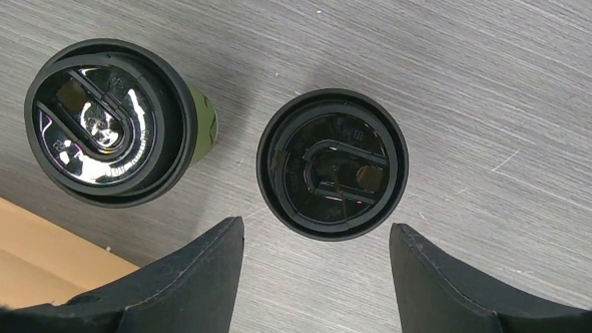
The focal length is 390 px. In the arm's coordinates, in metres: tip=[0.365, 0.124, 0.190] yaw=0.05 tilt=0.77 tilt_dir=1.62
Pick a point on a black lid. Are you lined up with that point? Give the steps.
Black lid: at (333, 162)
Where the gripper would land, going straight down: (316, 200)
Error right in the picture ≈ 0.010 m
Error up in the picture ≈ 0.021 m
Picture right, in the arm's axes = (cos(yaw), sin(yaw)) = (cos(0.05), sin(0.05)) = (0.999, 0.050)
Picture up, in the arm's axes = (-sin(yaw), cos(yaw)) = (-0.050, 0.999)
Move = error right × picture right + error up × picture up = 0.010 × (0.999, 0.050) + 0.021 × (-0.050, 0.999) = (0.009, 0.021) m
Target = tip + move = (0.365, 0.124) + (0.009, 0.021) = (0.374, 0.145) m
Length of the move = √(0.009² + 0.021²) = 0.023 m
Lined up (within 0.02 m)? 0.023 ≥ 0.02, so no
